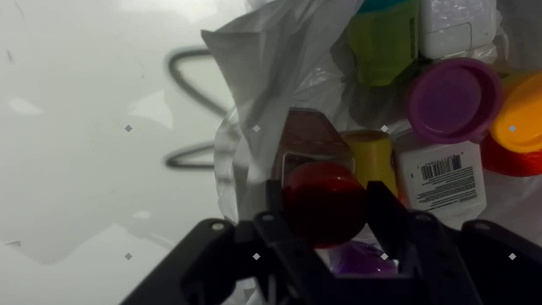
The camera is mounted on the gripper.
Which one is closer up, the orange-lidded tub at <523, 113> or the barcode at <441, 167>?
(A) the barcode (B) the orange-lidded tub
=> (B) the orange-lidded tub
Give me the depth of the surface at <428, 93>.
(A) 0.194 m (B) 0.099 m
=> (A) 0.194 m
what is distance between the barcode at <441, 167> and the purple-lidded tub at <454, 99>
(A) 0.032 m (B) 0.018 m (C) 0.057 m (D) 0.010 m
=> (C) 0.057 m
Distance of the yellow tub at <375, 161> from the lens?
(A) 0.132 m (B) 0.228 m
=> (B) 0.228 m
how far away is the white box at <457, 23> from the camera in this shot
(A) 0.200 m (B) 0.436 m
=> (A) 0.200 m
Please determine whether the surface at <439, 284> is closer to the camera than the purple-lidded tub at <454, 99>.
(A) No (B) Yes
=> (B) Yes
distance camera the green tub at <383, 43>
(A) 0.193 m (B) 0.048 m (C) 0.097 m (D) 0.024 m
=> (A) 0.193 m
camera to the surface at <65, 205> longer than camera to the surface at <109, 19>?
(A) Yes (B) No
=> (A) Yes
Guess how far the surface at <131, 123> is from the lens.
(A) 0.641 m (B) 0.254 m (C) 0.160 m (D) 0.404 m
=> (B) 0.254 m
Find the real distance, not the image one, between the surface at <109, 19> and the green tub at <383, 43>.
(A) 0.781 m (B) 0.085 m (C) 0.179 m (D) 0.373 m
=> (C) 0.179 m
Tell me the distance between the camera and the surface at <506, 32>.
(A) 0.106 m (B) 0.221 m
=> (B) 0.221 m
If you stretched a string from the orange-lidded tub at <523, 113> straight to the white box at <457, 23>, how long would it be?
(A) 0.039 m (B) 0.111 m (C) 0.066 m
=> (C) 0.066 m
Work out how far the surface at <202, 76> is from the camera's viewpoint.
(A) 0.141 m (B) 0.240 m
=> (B) 0.240 m
